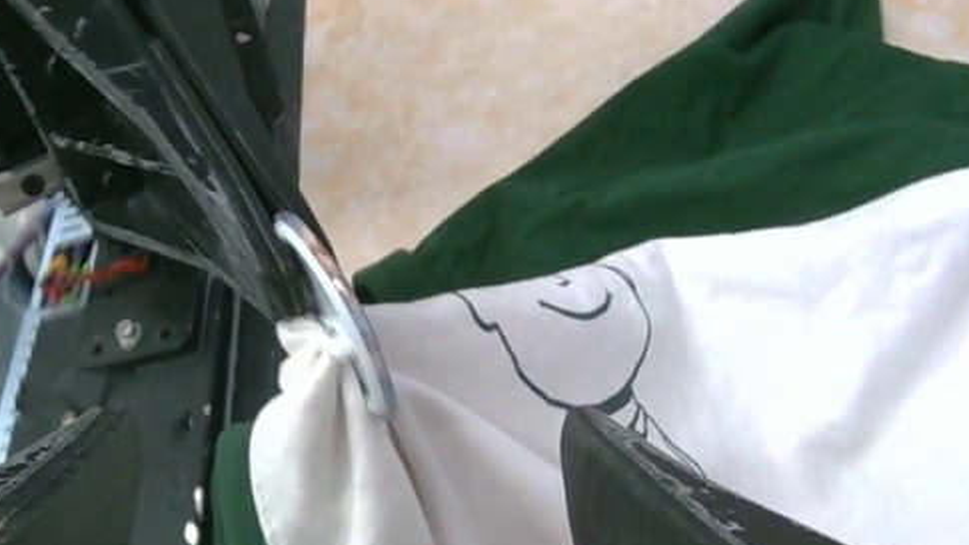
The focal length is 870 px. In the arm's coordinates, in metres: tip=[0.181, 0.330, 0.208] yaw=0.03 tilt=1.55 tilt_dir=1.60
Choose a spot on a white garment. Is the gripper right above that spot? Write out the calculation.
White garment: at (924, 368)
Spot straight below the gripper: (372, 470)
Offset right in the picture ≈ 0.159 m
Offset up in the picture ≈ 0.101 m
Picture right, in the arm's axes = (cos(yaw), sin(yaw)) = (cos(0.03), sin(0.03)) = (1.000, 0.030)
Picture up, in the arm's axes = (-sin(yaw), cos(yaw)) = (-0.030, 1.000)
Move = offset right × picture right + offset up × picture up = 0.159 × (1.000, 0.030) + 0.101 × (-0.030, 1.000) = (0.156, 0.106) m
Target = tip + move = (0.181, 0.330) + (0.156, 0.106) = (0.337, 0.436) m
Length of the move = √(0.156² + 0.106²) = 0.189 m
Lined up (within 0.02 m)? 0.189 ≥ 0.02, so no
